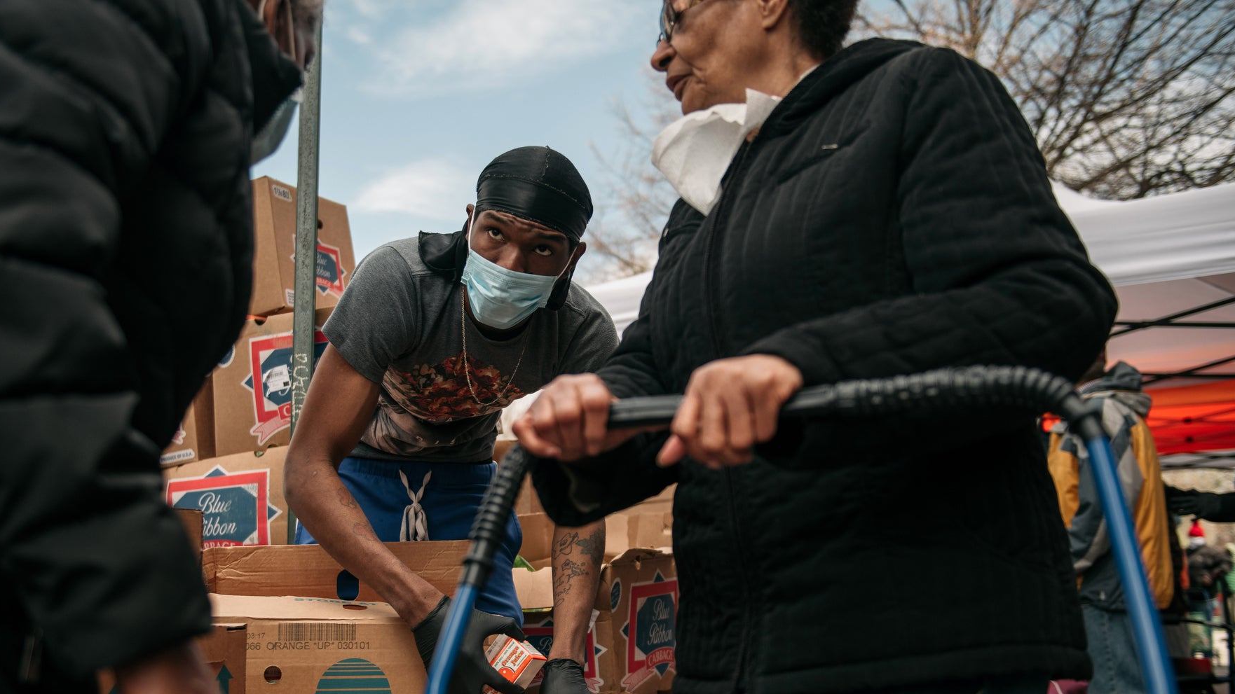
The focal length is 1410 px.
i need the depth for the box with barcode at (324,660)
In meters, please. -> 2.03 m
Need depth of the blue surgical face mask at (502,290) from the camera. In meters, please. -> 2.06 m
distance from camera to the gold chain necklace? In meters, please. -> 2.14 m
